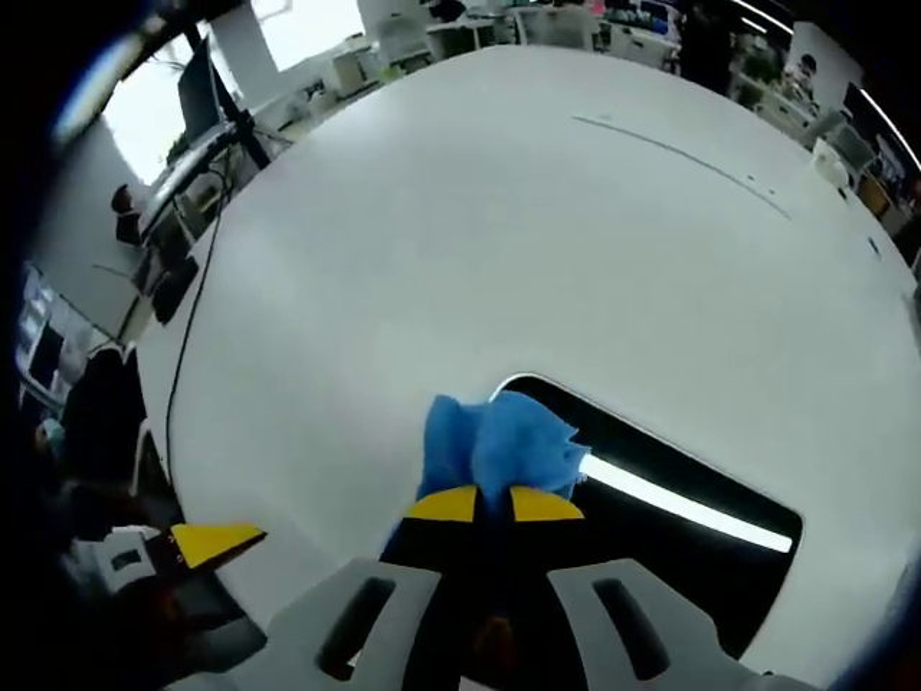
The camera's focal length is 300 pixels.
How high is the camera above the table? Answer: ~5.9 in.
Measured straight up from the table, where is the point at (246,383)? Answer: ~0.0 in.
